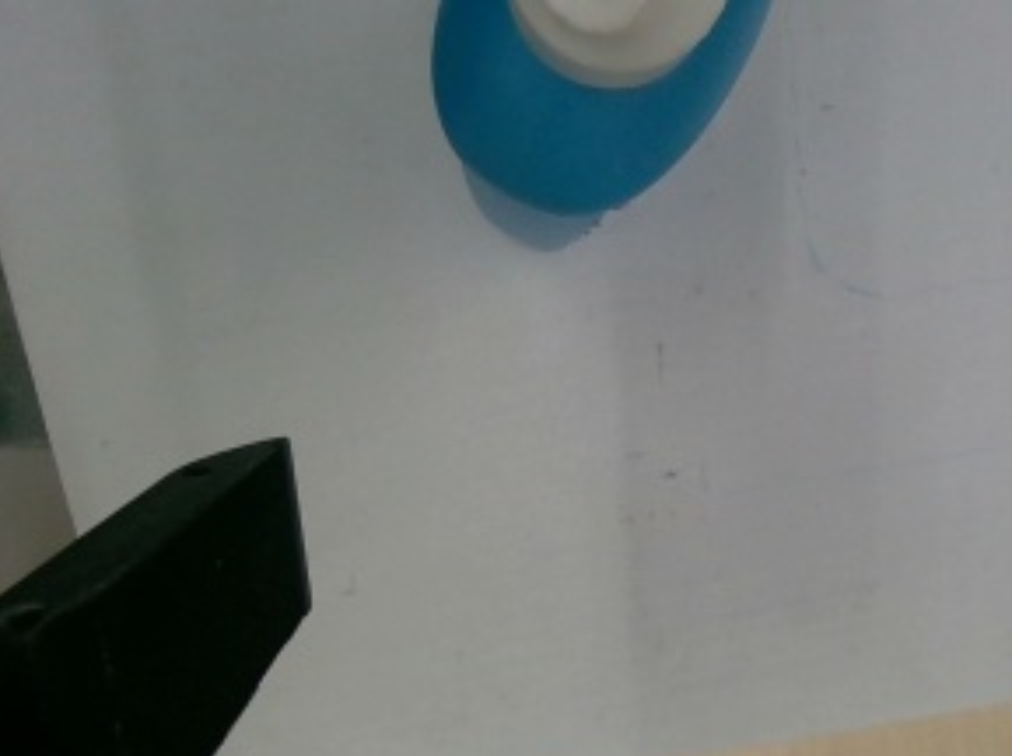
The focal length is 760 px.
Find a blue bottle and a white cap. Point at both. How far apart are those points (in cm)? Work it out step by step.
Blue bottle: pixel (572, 141), depth ≈ 12.6 cm
White cap: pixel (614, 43), depth ≈ 10.2 cm
Gap across the image ≈ 0.8 cm
Depth gap = 12.6 − 10.2 = 2.4 cm
Total distance = √(gap across the image² + depth gap²) = √(0.8² + 2.4²) = 2.5 cm
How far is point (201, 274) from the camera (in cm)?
28.1
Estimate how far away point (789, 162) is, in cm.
29.5
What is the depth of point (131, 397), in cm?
28.7
